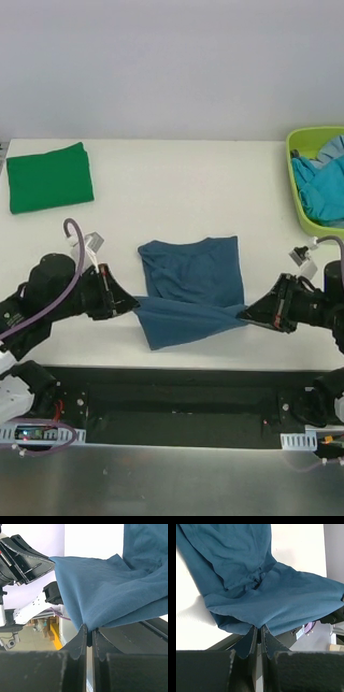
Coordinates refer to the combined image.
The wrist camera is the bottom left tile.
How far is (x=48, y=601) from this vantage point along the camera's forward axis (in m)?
0.510

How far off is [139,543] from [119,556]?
5.4 cm

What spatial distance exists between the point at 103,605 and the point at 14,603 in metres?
0.788

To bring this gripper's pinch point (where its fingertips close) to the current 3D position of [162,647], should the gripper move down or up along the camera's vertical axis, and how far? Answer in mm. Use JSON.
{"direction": "down", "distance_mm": 65}

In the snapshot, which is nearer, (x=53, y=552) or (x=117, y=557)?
(x=117, y=557)

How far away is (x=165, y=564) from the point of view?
0.244m

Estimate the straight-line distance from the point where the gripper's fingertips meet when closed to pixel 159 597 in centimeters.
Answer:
10.4

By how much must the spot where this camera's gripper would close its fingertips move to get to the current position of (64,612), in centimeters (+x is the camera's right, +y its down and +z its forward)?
(-12.6, 1.0, 69.7)

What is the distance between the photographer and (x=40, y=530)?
719mm

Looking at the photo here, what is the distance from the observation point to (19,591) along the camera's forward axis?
79.8cm

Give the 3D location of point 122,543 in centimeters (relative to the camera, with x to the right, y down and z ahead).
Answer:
(9.6, -16.2, 33.8)

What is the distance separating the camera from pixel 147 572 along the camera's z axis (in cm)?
27.6

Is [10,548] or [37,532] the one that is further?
[37,532]

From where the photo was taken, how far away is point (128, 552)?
321mm

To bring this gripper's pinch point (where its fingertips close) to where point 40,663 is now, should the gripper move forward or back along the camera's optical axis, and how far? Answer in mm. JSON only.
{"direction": "back", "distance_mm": 117}

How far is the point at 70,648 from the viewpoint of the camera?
8.1cm

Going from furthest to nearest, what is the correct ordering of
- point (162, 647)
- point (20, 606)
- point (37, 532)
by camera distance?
1. point (20, 606)
2. point (37, 532)
3. point (162, 647)

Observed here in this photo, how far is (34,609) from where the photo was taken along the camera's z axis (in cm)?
54.3

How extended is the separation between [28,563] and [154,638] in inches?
12.61

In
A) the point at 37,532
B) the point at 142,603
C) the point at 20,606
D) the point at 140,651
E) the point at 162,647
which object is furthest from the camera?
the point at 20,606

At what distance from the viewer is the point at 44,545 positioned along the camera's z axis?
0.761 meters

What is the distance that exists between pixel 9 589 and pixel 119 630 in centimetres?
65.5

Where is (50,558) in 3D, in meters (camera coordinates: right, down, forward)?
(-0.067, -0.102, 0.282)

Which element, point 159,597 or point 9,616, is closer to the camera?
point 159,597

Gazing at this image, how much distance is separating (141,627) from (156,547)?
0.575 feet

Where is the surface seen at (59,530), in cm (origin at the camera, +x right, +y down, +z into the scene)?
(-13.6, -43.2, 76.2)

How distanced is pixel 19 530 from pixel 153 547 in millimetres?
661
